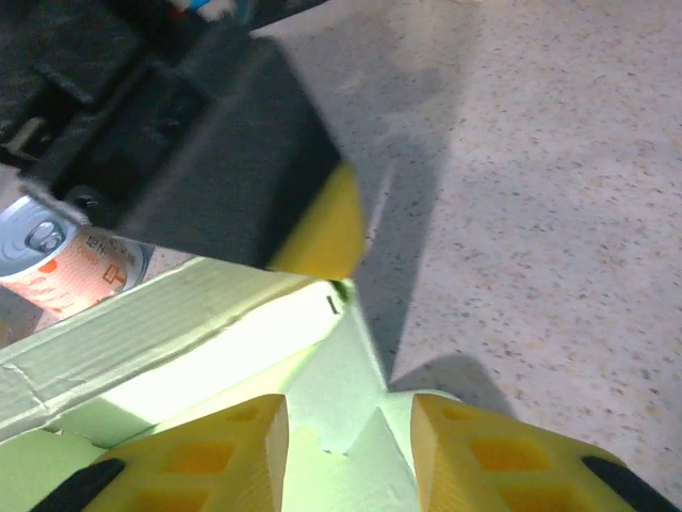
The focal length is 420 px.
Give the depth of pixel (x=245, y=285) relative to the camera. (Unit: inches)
Approximately 5.6 inches.
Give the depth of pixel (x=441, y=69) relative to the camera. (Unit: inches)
Approximately 13.7 inches.
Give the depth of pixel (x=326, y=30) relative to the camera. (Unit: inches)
Approximately 17.1 inches.
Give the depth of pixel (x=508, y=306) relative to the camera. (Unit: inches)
Approximately 8.7 inches.
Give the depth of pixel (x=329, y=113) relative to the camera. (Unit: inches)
Approximately 13.8 inches.
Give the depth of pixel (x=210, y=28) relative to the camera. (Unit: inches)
Approximately 3.8 inches.
